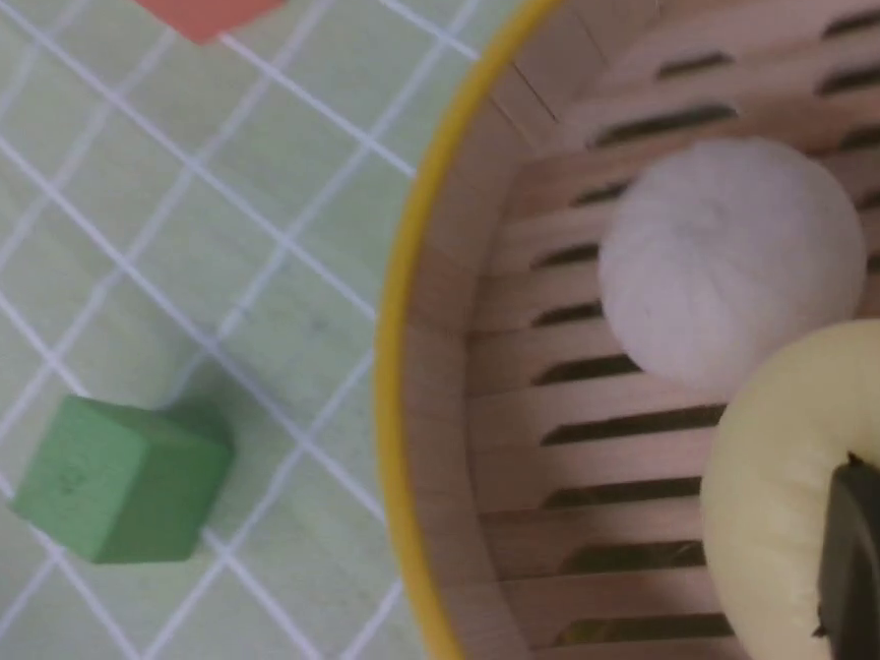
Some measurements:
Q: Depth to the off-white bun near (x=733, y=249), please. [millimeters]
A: Approximately 167 millimeters.
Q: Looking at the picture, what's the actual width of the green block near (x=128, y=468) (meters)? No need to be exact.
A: Approximately 0.05 meters.
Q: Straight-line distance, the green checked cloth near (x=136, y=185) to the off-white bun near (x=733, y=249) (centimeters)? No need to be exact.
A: Approximately 23 centimeters.
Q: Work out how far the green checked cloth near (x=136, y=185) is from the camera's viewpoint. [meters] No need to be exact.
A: Approximately 0.32 meters.
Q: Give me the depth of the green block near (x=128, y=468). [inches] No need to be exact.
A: Approximately 10 inches.
